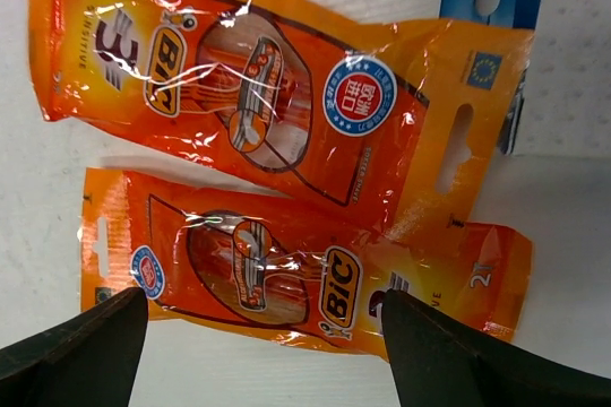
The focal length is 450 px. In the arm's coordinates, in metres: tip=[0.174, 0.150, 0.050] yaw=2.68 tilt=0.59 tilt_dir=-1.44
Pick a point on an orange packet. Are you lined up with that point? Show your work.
Orange packet: at (250, 265)
Spot straight below the gripper: (285, 255)
Offset right in the image ~ -0.014 m
Offset up in the image ~ -0.007 m
Image right, in the arm's axes = (cos(yaw), sin(yaw)) = (cos(2.68), sin(2.68)) = (-0.895, 0.445)
Image up, in the arm's axes = (-sin(yaw), cos(yaw)) = (-0.445, -0.895)
Move = offset right * image right + offset up * image up = -0.014 * (-0.895, 0.445) + (-0.007) * (-0.445, -0.895) = (0.016, 0.000) m
Goal = tip + move = (0.174, 0.150) + (0.016, 0.000) = (0.190, 0.150) m
Distance to move = sqrt(0.016**2 + 0.000**2) = 0.016 m
Lined up (within 0.02 m)? 0.016 < 0.02, so yes
